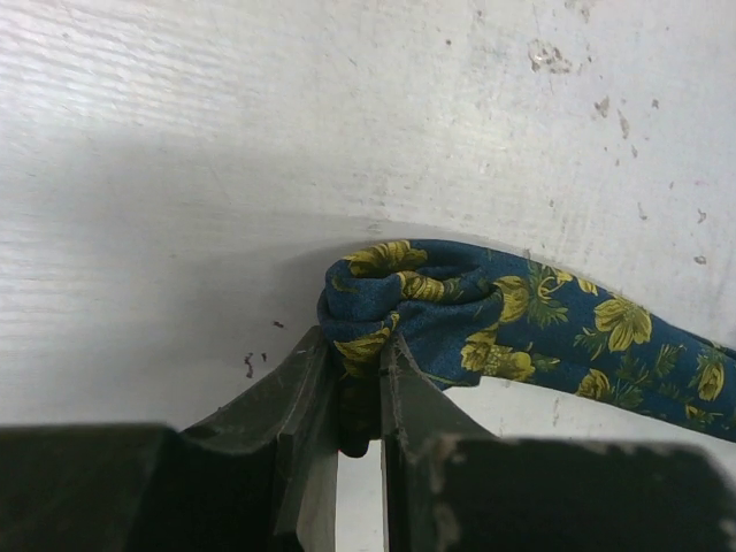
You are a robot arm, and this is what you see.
Work out how far point (719,219) is from point (81,390). [cm] Return JSON.
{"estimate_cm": 29.6}
How much further from the camera does point (653,225) appear to be than point (337,91) (cm)? Return JSON.
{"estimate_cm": 8.0}
Can you tell how far point (89,365) is from the camera (cm)? Return JSON.
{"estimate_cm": 14.1}
I need to know if point (81,390) is closer than 9 cm to the camera. Return JSON.
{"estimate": false}
Compare point (719,219) with point (274,258): which one is closer to the camera? Return JSON.
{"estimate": "point (274,258)"}
Less than 10 cm between the lens and point (727,79)? Return JSON.
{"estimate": false}
distance point (89,365) and point (727,79)
[cm] Return JSON.
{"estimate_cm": 29.2}
